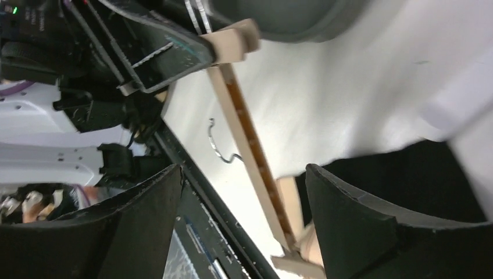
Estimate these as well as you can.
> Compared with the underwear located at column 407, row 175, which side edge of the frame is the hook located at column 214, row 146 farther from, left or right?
right
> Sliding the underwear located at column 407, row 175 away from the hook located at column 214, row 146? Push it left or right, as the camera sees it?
right
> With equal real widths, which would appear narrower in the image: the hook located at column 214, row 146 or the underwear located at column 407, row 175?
the hook
